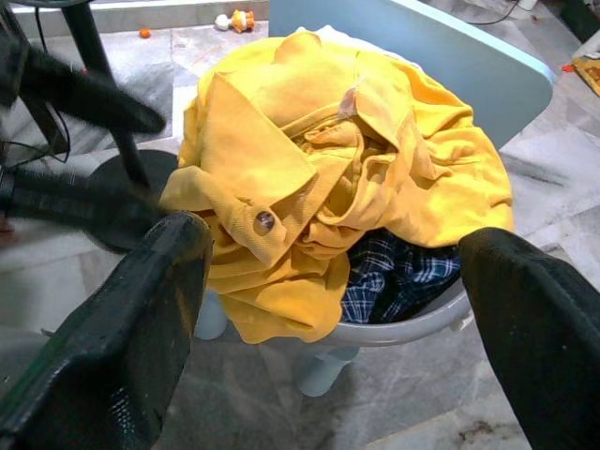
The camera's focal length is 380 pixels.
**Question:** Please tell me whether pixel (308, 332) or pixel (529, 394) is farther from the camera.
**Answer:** Pixel (308, 332)

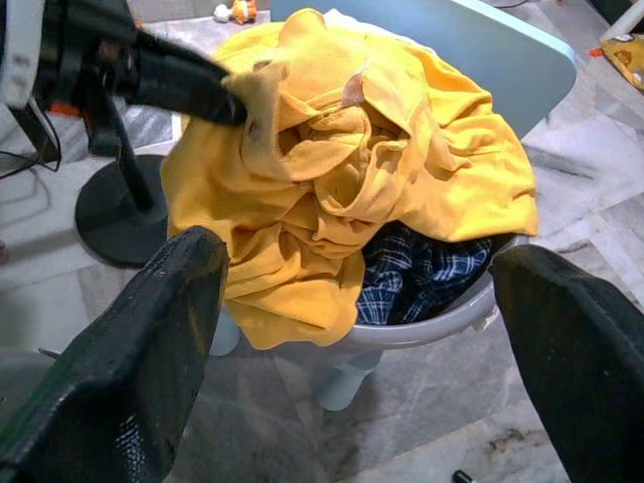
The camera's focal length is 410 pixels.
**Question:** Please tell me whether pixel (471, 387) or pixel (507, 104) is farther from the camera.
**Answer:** Pixel (471, 387)

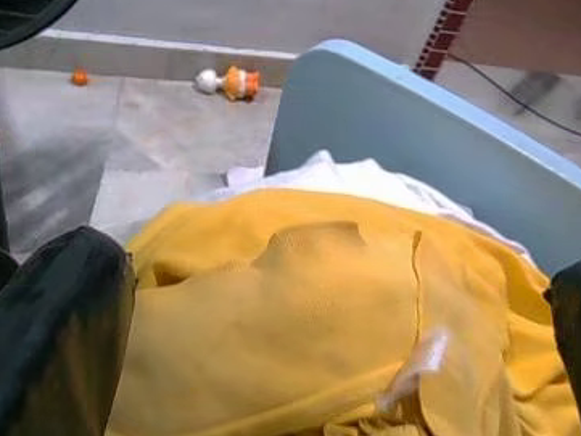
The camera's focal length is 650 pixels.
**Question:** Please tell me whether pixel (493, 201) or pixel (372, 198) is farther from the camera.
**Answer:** Pixel (493, 201)

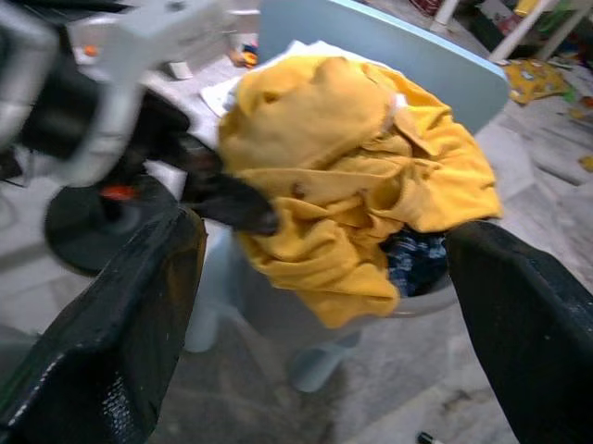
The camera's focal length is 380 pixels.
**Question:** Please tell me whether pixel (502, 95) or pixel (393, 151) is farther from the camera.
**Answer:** Pixel (502, 95)

